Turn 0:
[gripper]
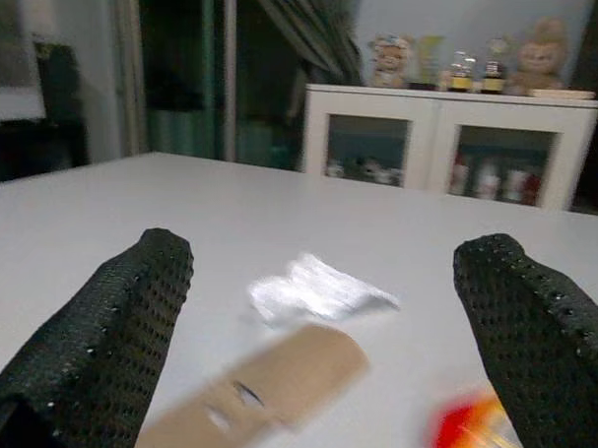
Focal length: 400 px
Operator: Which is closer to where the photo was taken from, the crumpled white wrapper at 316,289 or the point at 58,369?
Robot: the point at 58,369
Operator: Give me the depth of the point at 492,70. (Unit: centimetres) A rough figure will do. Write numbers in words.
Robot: one hundred fifteen centimetres
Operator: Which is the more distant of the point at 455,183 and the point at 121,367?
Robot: the point at 455,183
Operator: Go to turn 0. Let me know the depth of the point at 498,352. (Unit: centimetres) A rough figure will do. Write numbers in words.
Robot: eight centimetres
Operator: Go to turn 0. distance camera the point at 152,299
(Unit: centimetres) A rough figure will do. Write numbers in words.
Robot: eight centimetres
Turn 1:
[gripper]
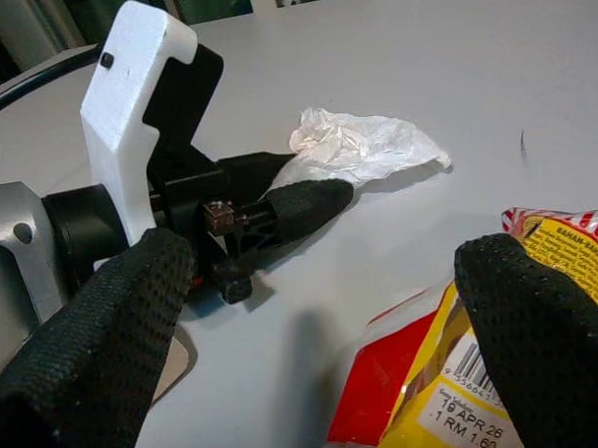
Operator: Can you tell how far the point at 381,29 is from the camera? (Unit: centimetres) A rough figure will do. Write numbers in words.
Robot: forty-one centimetres
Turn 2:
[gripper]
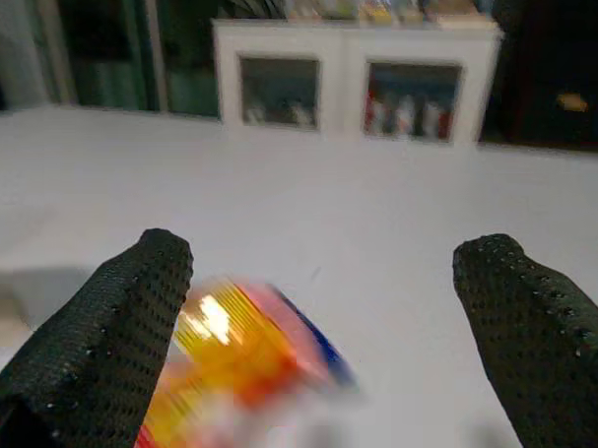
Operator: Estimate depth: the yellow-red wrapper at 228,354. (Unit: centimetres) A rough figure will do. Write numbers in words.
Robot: twenty centimetres
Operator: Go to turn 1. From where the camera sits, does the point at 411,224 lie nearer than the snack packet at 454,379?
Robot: no
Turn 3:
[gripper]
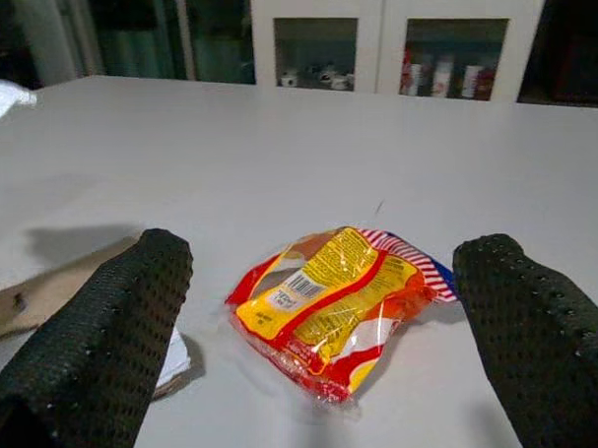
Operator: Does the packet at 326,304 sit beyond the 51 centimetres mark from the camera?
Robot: no
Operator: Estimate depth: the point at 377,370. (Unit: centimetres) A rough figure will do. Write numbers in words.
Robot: twenty centimetres
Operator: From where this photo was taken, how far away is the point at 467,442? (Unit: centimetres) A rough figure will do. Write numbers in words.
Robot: seventeen centimetres
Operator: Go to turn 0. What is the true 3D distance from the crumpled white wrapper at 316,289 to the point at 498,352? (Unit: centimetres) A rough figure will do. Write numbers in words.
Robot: twenty-nine centimetres
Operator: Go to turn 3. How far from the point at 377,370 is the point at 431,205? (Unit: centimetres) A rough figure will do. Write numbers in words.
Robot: nineteen centimetres
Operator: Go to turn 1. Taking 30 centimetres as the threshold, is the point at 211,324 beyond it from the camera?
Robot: no
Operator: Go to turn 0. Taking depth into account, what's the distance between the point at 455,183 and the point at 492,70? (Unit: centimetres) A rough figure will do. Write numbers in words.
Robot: thirty-eight centimetres
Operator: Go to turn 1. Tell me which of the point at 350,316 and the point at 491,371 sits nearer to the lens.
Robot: the point at 491,371
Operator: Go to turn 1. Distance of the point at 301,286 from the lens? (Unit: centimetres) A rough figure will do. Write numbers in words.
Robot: seventeen centimetres
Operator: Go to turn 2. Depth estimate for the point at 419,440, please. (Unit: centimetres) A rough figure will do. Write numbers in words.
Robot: eighteen centimetres
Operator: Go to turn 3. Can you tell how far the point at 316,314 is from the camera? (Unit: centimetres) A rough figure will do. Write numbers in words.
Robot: twenty-one centimetres
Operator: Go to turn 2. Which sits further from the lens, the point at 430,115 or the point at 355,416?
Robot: the point at 430,115
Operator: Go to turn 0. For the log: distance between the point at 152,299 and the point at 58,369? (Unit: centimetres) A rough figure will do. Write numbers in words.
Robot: two centimetres
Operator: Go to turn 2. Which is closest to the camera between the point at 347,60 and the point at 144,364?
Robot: the point at 144,364
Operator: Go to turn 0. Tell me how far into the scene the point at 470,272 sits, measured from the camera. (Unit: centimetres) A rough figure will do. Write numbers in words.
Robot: ten centimetres
